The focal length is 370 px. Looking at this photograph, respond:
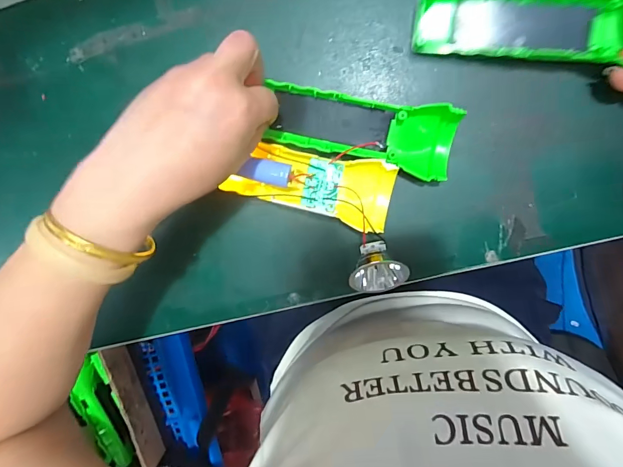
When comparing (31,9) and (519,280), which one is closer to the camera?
(31,9)

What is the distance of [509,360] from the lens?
0.724 ft

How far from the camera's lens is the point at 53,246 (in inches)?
7.65

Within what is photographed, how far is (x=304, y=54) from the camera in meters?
0.284

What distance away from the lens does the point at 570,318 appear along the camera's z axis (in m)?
1.061

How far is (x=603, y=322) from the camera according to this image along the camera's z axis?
3.029ft

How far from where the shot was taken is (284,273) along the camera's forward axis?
31.5 cm

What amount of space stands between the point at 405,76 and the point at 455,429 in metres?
0.234

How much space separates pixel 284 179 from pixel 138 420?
0.441 meters

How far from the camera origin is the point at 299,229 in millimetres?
305

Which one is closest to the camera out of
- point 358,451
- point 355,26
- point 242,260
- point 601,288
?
point 358,451

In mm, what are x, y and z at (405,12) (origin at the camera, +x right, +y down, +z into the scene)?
(70, -165, 271)

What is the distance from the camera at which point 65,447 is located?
23.2 centimetres

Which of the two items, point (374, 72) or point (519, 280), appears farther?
point (519, 280)

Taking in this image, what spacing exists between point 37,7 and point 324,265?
1.041ft

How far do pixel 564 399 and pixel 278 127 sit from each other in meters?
0.249

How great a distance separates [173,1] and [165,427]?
0.578 metres

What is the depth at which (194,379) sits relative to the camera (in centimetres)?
55.7

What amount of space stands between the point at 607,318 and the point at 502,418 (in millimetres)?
933

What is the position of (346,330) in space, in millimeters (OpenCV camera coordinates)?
(33, 91, 356)

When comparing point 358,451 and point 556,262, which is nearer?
point 358,451

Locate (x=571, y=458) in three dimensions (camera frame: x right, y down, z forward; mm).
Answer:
(122, 105, 182)

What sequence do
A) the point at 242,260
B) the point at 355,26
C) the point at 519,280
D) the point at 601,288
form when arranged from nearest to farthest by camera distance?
the point at 355,26
the point at 242,260
the point at 519,280
the point at 601,288
